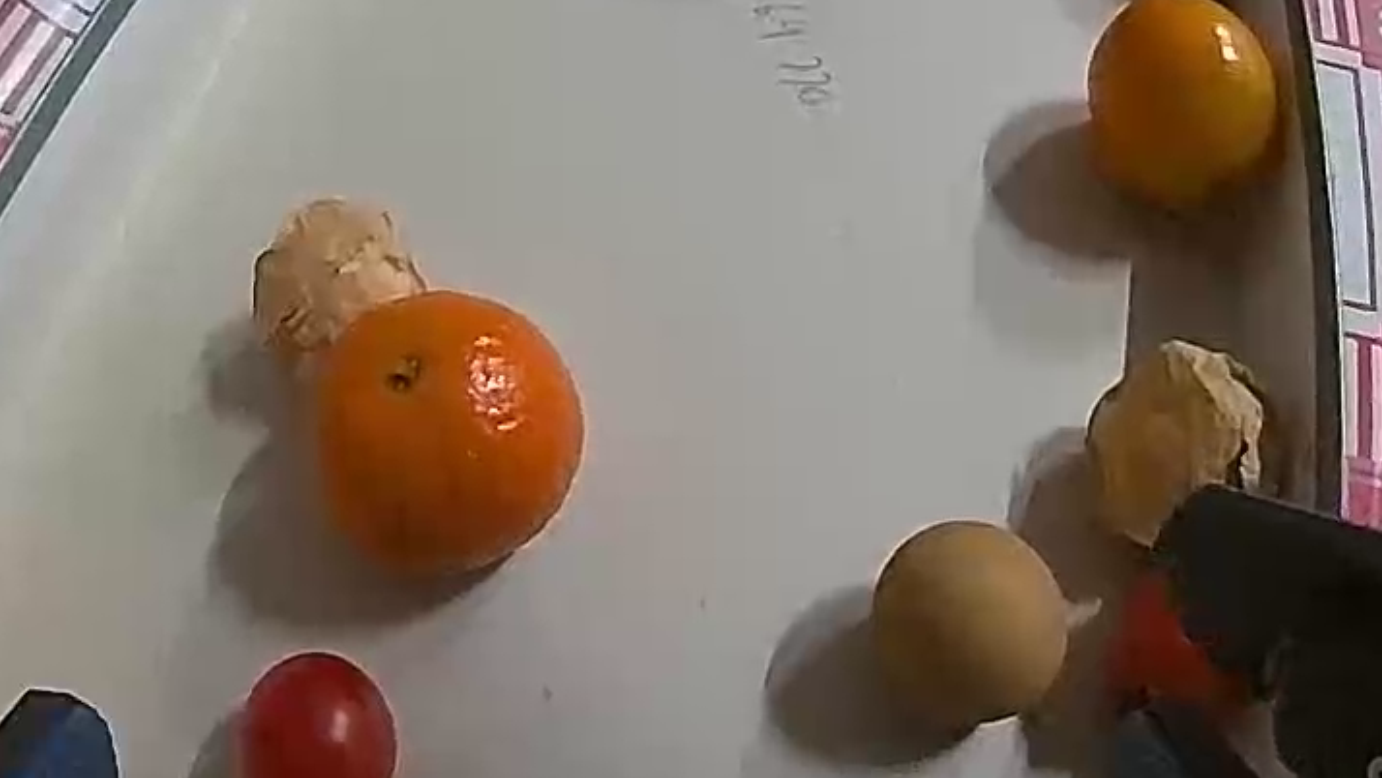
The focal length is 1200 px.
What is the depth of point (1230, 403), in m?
0.15
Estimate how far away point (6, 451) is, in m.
0.19
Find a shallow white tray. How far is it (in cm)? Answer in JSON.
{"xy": [1297, 122], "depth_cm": 16.6}
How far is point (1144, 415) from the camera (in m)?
0.15
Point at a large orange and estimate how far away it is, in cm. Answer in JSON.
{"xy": [450, 426], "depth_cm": 15.3}
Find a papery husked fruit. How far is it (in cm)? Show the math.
Pixel: (339, 277)
Opposite edges: (257, 333), (392, 223)
Apparent size = sqrt((392 - 257)^2 + (333 - 223)^2) = 174 px
Real size: about 2.7 cm
Distance = focal length * real size / apparent size = 1200 * 2.7 / 174 = 18.6 cm
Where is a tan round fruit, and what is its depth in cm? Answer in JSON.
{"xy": [968, 620], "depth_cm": 14.3}
